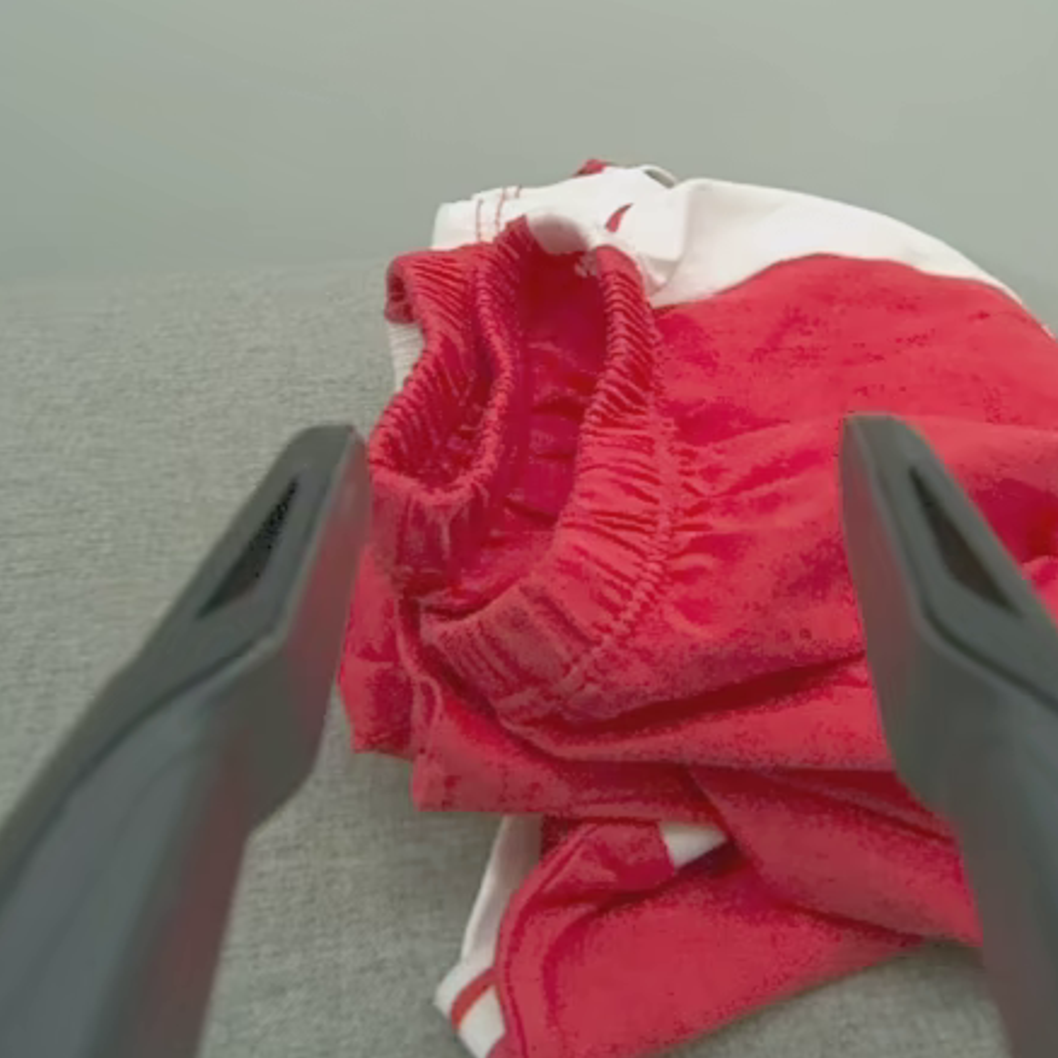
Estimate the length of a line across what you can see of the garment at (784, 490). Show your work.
Real size ≈ 15.6 cm
Edge pixels: (671, 183), (950, 937)
Size in pixels = √((950 − 671)² + (937 − 183)²) = 804 px
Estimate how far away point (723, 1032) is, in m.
0.188
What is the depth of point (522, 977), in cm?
17.5
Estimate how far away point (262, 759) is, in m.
0.081
